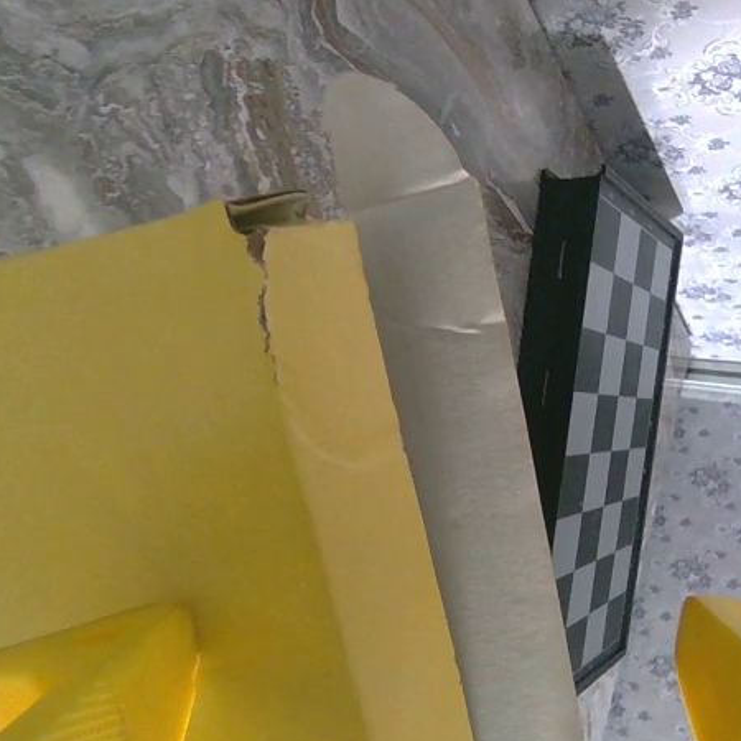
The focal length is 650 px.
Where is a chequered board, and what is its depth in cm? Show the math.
Location: (629, 280)
Edges: (579, 673), (639, 214)
Span in the image = √((639 − 579)² + (673 − 214)²) = 463 px
Physical span ≈ 32.9 cm
Distance from the camera = focal length × physical span ÷ span in the image = 650 × 32.9 ÷ 463 = 46.2 cm
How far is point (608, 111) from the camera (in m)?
0.447
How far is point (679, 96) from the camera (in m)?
0.417
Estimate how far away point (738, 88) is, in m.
0.396
